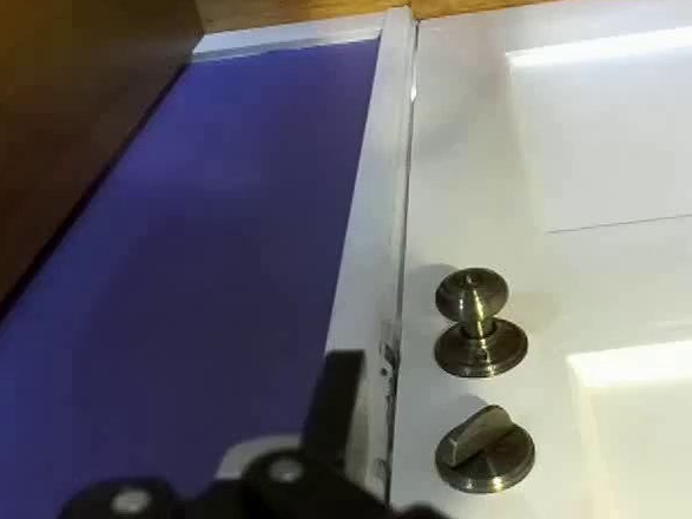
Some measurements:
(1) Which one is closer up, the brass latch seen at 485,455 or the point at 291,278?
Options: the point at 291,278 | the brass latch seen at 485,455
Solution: the brass latch seen at 485,455
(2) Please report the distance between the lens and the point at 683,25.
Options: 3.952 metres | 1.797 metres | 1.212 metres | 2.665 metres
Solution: 1.212 metres
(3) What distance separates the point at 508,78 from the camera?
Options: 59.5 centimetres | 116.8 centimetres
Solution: 116.8 centimetres
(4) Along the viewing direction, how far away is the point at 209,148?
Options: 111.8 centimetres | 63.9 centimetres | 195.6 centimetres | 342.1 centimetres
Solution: 111.8 centimetres
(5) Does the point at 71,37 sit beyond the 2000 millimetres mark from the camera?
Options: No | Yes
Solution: No
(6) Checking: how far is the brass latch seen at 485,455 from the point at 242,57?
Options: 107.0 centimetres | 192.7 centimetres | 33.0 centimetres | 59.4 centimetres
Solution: 107.0 centimetres
